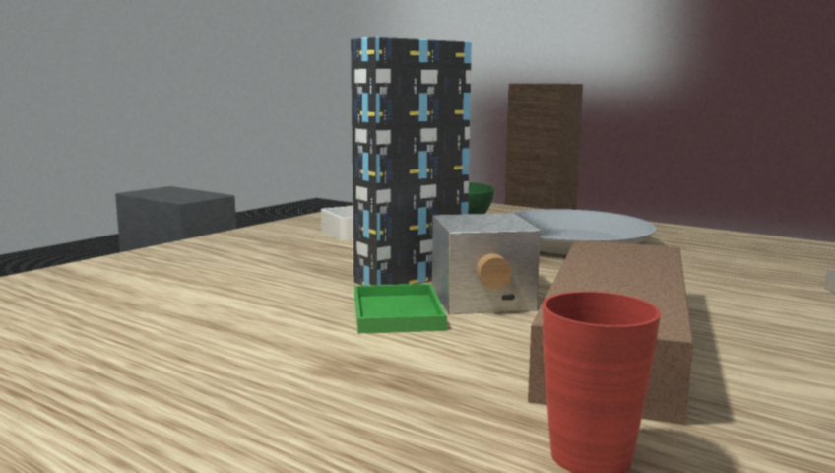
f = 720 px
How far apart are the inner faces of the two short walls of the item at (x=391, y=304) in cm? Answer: 8.8 cm
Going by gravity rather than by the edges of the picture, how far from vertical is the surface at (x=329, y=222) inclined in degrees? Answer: 0°
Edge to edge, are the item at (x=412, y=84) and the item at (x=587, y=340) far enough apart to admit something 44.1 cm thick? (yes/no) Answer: no
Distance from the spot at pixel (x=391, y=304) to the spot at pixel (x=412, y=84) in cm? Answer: 20.1 cm
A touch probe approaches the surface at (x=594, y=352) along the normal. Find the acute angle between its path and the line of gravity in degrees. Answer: 85°
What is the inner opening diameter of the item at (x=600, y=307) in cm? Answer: 5.4 cm
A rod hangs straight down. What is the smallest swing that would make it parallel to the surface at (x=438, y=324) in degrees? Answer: 0°
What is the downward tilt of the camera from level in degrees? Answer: 12°
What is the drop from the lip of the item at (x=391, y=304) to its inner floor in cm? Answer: 1.0 cm
